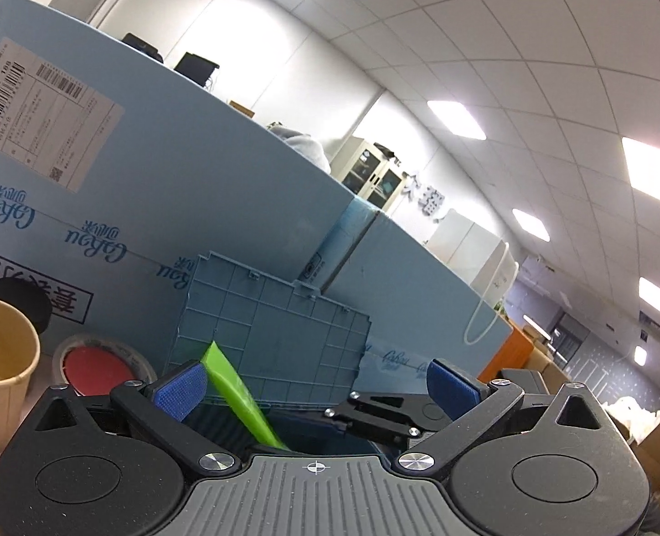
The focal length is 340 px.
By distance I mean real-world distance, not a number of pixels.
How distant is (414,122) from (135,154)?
14.888 feet

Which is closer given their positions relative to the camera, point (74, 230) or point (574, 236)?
point (74, 230)

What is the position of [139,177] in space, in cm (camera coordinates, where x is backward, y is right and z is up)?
(-21.9, -14.1, 6.8)

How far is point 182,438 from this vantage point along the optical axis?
66 mm

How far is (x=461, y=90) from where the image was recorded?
9.208 feet

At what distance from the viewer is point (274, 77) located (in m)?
3.296

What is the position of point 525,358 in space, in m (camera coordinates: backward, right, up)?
(-0.725, 0.488, -0.218)

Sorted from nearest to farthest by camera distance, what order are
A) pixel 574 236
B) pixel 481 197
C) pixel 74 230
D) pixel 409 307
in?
pixel 74 230, pixel 409 307, pixel 574 236, pixel 481 197

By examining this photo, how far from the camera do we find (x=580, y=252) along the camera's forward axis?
3.867 meters

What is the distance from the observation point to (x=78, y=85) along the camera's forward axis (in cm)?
16.1

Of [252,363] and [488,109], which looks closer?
[252,363]

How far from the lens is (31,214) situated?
0.599 feet

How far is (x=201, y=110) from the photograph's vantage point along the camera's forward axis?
0.218m

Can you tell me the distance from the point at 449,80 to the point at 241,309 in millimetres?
3363

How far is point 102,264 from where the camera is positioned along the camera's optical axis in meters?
0.234

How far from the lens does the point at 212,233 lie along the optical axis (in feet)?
0.887

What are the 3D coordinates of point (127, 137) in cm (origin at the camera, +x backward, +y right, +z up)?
(-20.0, -14.4, 9.5)

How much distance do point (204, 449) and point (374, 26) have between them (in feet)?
11.352

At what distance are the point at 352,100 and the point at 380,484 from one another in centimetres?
424.2

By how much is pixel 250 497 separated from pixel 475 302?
18.80 inches

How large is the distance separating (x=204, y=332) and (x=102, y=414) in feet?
0.463

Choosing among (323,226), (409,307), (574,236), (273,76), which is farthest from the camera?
(574,236)

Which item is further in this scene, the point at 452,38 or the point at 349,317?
the point at 452,38
